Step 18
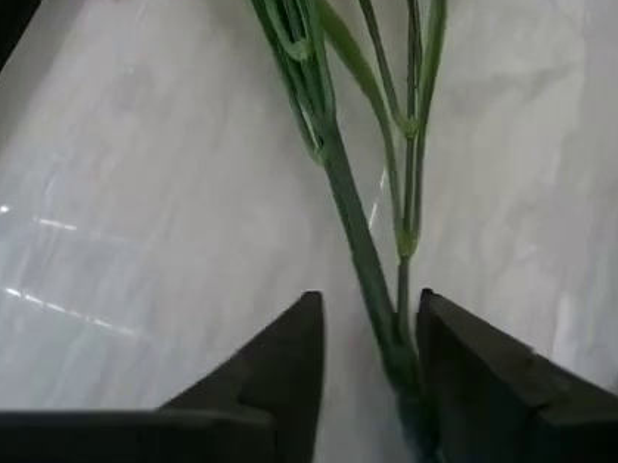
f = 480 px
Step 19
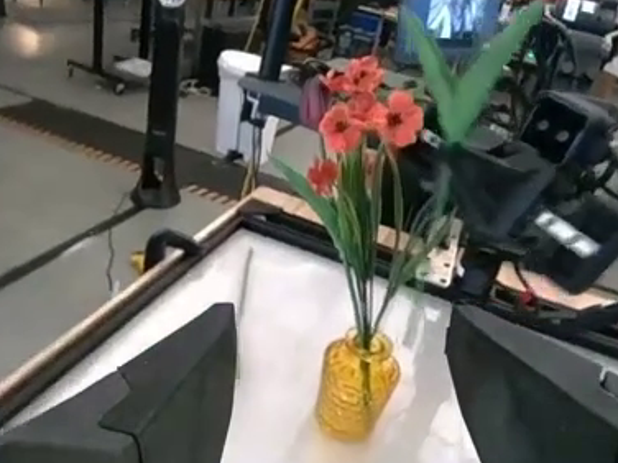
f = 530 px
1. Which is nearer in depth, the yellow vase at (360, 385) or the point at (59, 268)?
yellow vase at (360, 385)
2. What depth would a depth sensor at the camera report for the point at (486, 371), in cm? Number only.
8.9
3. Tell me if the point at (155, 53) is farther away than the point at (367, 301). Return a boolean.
True
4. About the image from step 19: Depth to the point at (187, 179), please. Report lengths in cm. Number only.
309.2
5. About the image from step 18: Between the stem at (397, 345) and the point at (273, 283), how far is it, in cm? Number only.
3.5
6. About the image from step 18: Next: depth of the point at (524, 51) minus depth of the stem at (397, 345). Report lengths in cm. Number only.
2.6
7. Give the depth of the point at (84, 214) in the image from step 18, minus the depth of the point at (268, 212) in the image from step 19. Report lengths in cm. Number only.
-74.2
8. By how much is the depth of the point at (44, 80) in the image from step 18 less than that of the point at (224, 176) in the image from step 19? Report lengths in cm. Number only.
306.8
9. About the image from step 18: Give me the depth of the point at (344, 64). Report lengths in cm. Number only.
13.4
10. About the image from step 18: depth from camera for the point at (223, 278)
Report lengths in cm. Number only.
12.5
